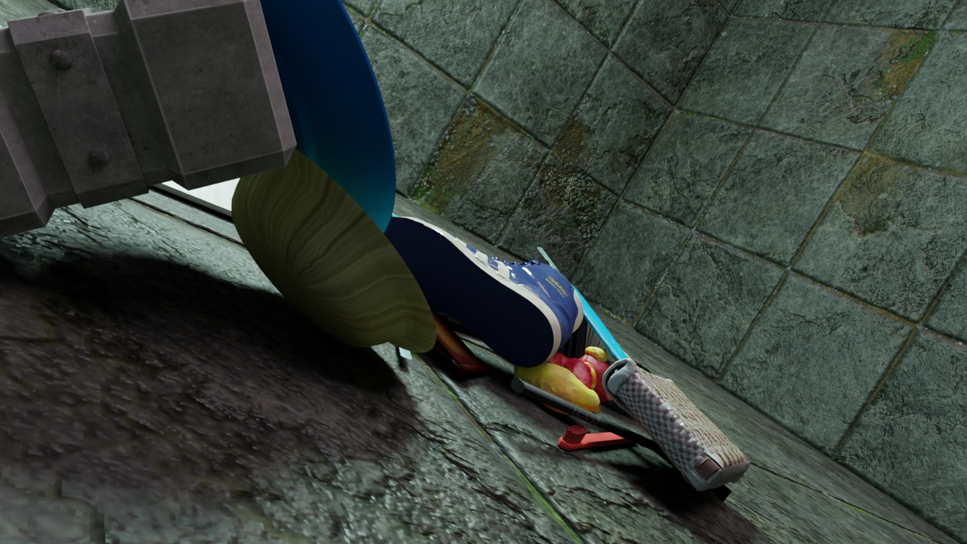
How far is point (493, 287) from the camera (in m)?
0.655
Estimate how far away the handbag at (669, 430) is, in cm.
63.9
